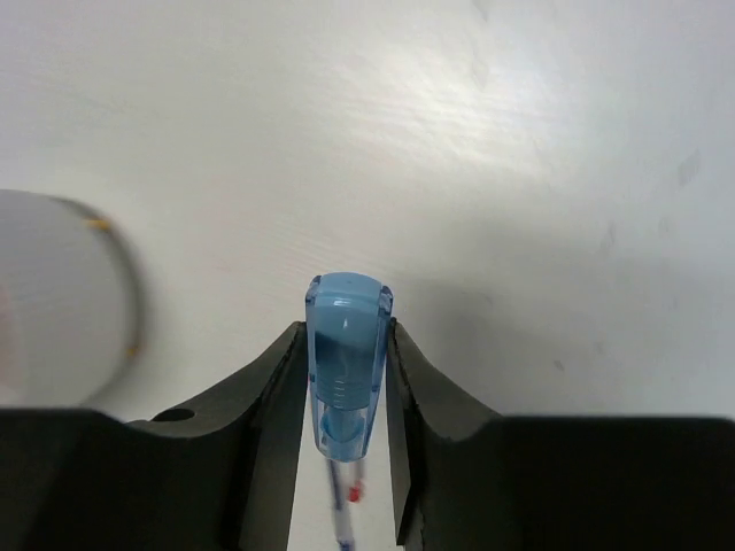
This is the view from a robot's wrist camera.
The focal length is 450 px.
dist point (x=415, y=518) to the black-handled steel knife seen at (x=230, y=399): not in the image
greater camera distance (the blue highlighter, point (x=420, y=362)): the blue highlighter
